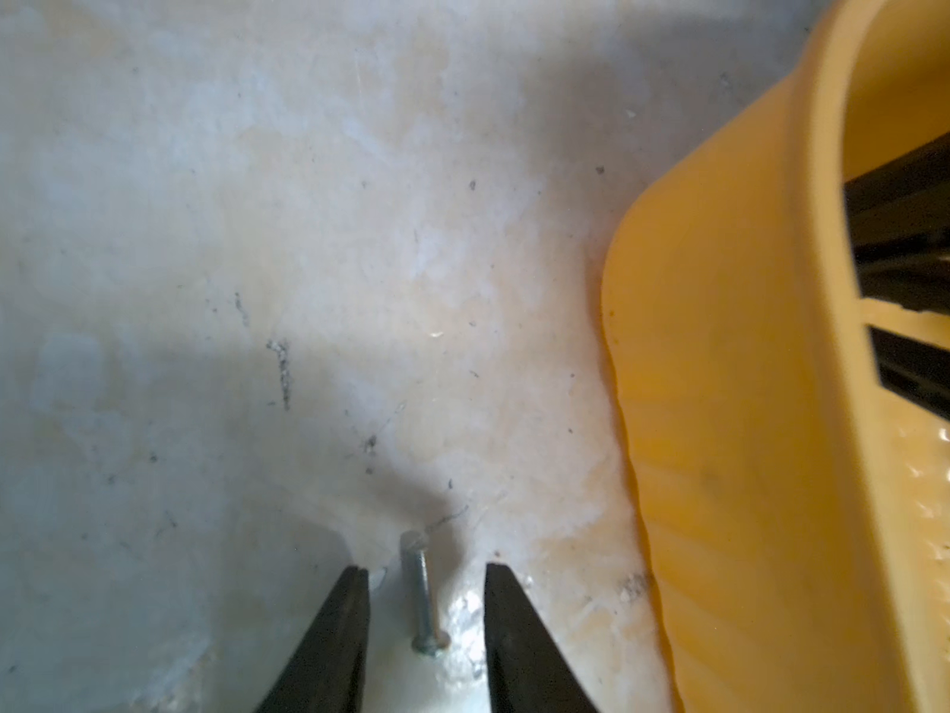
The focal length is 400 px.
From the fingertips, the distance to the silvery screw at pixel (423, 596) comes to 0.9 centimeters.
